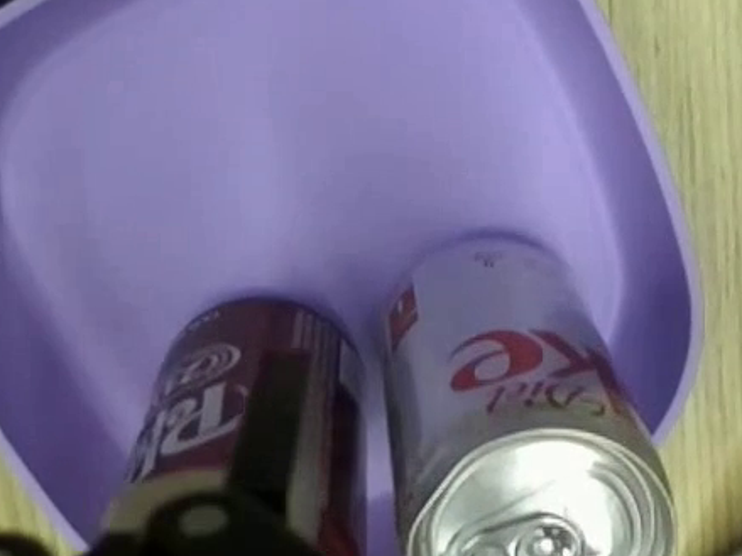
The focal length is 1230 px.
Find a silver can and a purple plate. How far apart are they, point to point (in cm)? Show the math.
Silver can: pixel (531, 489), depth ≈ 24.1 cm
Purple plate: pixel (306, 87), depth ≈ 31.9 cm
Difference across the image ≈ 10.3 cm
Depth difference = 31.9 - 24.1 = 7.8 cm
Total distance = sqrt(difference across the image^2 + depth difference^2) = sqrt(10.3^2 + 7.8^2) = 12.9 cm
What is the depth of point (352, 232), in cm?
33.4
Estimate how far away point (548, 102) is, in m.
0.322
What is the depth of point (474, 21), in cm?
31.3
